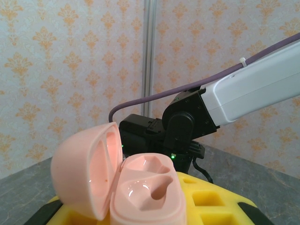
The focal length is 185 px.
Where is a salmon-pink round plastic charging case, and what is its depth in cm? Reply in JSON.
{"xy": [145, 192], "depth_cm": 6.3}
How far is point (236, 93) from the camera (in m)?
0.22
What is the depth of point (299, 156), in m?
0.57
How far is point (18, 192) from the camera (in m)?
0.43
